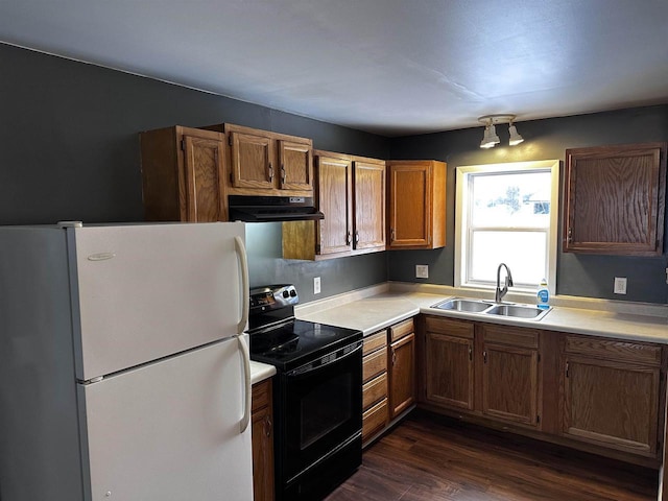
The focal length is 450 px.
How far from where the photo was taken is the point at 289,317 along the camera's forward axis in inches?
119

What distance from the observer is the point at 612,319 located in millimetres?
3096

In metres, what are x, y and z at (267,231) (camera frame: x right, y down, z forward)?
(-0.44, -0.13, 3.00)

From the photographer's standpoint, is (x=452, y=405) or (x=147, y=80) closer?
(x=147, y=80)

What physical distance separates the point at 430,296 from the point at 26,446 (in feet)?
10.3

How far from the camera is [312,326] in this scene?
296 cm

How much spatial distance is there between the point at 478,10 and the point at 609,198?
2.05m

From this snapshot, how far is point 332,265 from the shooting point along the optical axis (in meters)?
3.65

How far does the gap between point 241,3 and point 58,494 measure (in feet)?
5.74

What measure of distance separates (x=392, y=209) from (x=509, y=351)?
4.73ft

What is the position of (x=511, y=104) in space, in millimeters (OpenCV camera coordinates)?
(1187, -971, 3002)

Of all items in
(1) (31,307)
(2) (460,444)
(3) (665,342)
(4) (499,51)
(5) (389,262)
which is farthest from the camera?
(5) (389,262)

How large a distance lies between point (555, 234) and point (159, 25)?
3108mm

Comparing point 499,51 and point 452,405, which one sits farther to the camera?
point 452,405

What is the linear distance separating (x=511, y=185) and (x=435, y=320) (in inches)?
52.5

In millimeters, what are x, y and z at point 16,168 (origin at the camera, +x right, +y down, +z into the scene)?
(-1295, -334, 1834)

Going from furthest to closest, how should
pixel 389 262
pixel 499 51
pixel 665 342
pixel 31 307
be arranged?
pixel 389 262, pixel 665 342, pixel 499 51, pixel 31 307

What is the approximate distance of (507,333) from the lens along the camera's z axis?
3.21 m

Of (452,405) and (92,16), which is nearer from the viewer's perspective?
(92,16)

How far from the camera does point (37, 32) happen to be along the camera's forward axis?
66.9 inches

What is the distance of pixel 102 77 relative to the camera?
211 centimetres

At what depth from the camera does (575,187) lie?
122 inches

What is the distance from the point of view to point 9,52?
181cm
